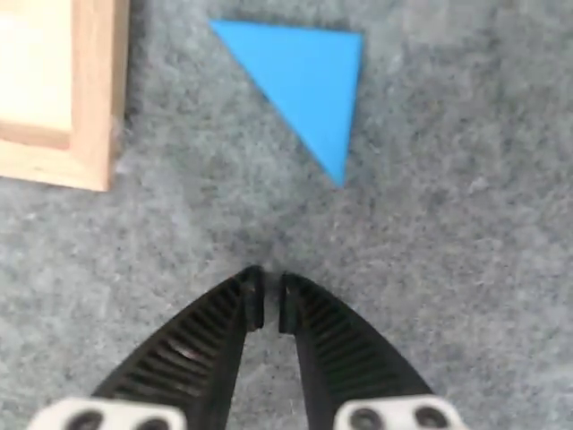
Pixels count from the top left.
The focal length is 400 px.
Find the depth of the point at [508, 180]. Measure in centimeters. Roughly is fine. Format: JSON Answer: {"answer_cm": 11}
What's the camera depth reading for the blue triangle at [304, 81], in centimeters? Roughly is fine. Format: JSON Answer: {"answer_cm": 9}
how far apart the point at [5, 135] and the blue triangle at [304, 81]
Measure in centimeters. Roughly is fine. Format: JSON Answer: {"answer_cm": 7}
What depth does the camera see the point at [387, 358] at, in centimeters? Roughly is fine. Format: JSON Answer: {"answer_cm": 9}
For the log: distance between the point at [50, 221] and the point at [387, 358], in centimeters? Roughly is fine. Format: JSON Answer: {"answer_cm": 9}
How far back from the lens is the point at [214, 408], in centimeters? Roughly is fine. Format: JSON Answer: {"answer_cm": 8}
